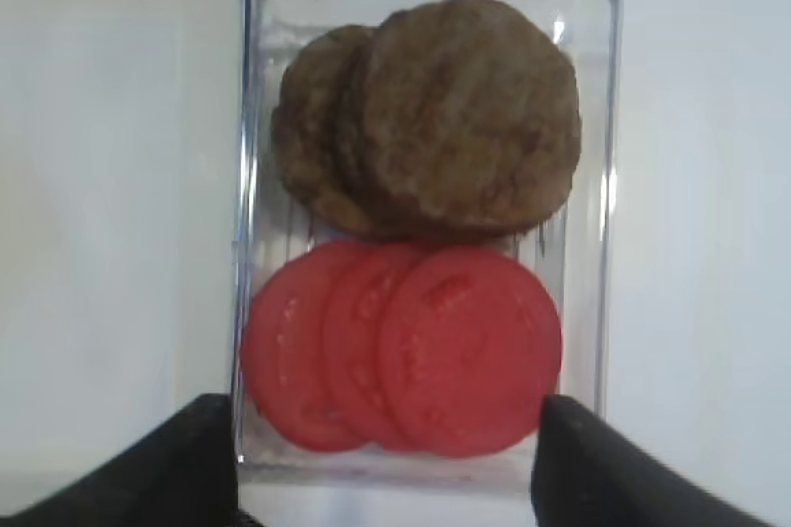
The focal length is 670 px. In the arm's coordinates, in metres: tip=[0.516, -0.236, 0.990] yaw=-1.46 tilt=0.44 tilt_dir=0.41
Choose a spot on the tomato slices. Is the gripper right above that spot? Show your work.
Tomato slices: pixel (403, 348)
Where the gripper would land: (430, 390)
Gap right in the picture ~ -0.010 m
Gap up in the picture ~ 0.016 m
Picture right, in the arm's axes = (cos(yaw), sin(yaw)) = (cos(-1.46), sin(-1.46)) = (0.111, -0.994)
Picture up, in the arm's axes = (-sin(yaw), cos(yaw)) = (0.994, 0.111)
Move = gap right * picture right + gap up * picture up = -0.010 * (0.111, -0.994) + 0.016 * (0.994, 0.111) = (0.015, 0.012) m
Target = tip + move = (0.516, -0.236) + (0.015, 0.012) = (0.531, -0.224) m
Distance to move = sqrt(0.015**2 + 0.012**2) = 0.019 m
Lined up (within 0.02 m)? 0.019 < 0.02, so yes
